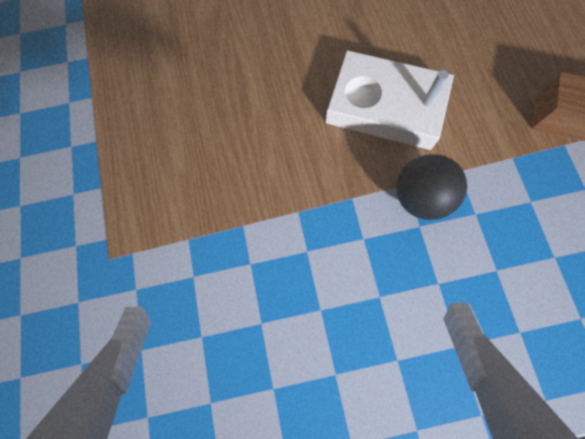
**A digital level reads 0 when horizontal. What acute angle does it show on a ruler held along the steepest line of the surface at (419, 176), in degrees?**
Approx. 37 degrees

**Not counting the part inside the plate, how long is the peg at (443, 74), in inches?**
Approx. 1 inch

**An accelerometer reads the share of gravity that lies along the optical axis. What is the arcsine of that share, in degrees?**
Approx. 75 degrees

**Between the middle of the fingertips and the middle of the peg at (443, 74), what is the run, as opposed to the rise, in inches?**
Approx. 6 inches

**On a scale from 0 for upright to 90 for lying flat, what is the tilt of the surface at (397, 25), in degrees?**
Approx. 90 degrees

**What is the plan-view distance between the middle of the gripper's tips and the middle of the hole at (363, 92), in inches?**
Approx. 6 inches

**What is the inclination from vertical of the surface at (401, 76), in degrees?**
Approx. 90 degrees

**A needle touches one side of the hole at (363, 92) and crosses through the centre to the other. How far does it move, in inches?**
Approx. 1 inch

